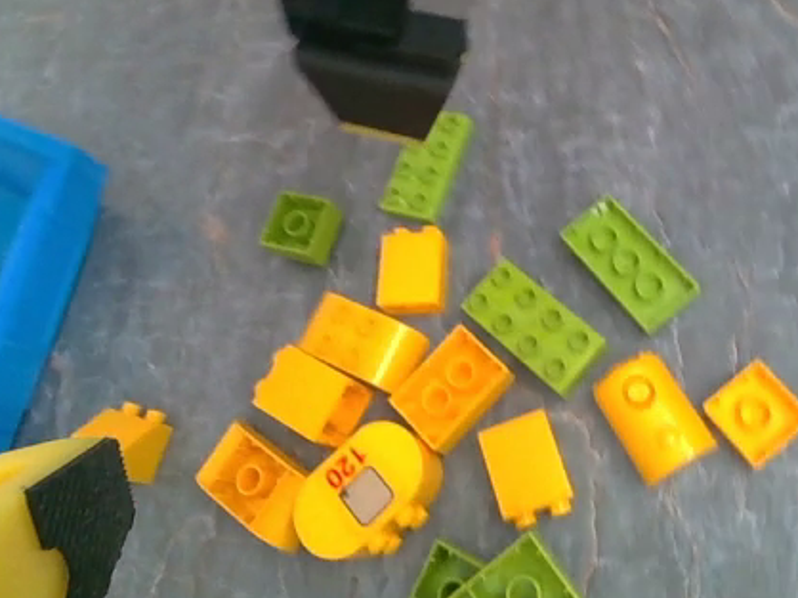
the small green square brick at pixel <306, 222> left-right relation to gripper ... left
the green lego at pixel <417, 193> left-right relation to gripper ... left
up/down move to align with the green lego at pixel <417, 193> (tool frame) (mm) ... down by 101
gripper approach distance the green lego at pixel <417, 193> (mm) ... 291
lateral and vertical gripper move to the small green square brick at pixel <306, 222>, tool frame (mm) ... left by 97 / down by 112
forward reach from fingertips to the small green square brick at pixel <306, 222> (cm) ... 27.8
